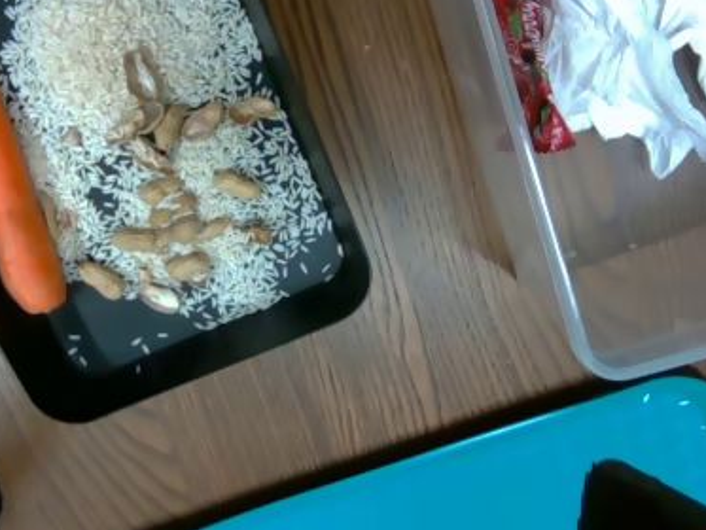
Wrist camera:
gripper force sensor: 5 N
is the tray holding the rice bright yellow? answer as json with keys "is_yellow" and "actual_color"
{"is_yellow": false, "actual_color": "black"}
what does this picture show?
a wooden surface with a black tray of rice, peanuts and a carrot, a clear plastic bin holding a red wrapper and crumpled white paper, and part of a blue tray.
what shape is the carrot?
it's long and rounded, like a cylinder with a blunt end.
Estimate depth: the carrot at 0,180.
Looks like 285 mm.
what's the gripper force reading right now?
5 N
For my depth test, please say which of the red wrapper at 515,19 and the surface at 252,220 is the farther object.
The surface at 252,220 is deeper.
